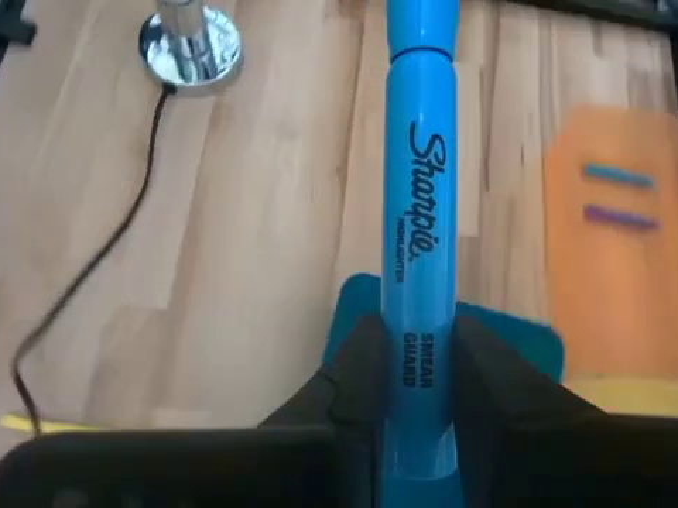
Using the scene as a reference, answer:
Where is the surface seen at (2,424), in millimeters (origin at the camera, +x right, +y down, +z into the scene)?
(-253, 129, 357)

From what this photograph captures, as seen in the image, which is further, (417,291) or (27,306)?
(27,306)

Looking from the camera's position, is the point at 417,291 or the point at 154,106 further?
the point at 154,106

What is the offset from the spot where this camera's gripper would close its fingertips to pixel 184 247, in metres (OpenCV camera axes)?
(-0.153, -0.025, 0.304)

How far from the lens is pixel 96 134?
434mm

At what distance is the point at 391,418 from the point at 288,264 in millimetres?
327

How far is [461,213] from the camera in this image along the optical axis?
1.478ft

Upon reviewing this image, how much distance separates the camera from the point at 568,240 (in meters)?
0.455

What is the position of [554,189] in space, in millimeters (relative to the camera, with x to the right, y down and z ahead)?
(228, -68, 470)

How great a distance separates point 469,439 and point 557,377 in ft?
1.032

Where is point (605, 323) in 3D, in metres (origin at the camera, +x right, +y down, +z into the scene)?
(0.262, 0.069, 0.432)

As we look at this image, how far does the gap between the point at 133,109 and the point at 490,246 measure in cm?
36.8

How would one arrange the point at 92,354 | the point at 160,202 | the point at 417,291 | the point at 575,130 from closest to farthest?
the point at 417,291 → the point at 92,354 → the point at 160,202 → the point at 575,130

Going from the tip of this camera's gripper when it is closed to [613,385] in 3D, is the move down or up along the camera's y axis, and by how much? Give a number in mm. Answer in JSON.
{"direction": "down", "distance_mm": 89}

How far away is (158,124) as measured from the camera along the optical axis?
17.49 inches

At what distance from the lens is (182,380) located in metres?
0.379

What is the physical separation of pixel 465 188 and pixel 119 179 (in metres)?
0.328

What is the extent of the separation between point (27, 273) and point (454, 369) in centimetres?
41.3

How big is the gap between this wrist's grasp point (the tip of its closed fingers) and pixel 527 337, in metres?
0.290

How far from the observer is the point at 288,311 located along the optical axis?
0.405m

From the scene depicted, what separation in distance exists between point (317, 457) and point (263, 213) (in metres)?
0.403

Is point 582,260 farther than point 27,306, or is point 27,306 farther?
point 582,260

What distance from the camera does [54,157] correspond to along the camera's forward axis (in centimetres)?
42.4

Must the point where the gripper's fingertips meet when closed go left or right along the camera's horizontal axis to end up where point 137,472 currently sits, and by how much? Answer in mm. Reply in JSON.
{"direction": "left", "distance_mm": 33}

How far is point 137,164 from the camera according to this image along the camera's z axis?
43.0 centimetres

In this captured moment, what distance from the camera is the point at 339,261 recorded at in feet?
1.388

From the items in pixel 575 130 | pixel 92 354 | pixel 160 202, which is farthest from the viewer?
pixel 575 130
